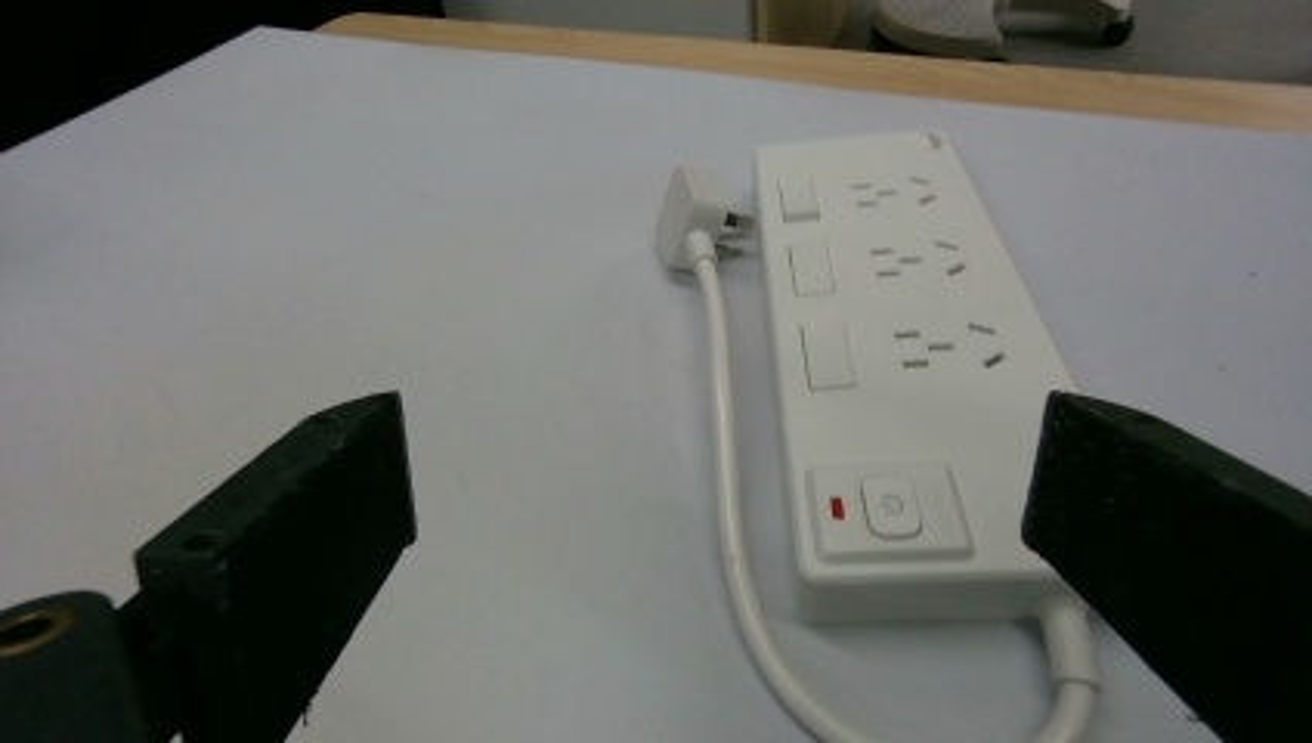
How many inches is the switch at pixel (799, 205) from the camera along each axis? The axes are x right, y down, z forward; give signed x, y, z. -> (2.3, -2.6, 10.7)
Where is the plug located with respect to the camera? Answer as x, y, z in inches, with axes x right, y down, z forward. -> (0.6, -2.5, 10.5)
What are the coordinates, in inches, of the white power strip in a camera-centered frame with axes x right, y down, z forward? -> (3.2, -0.1, 8.2)
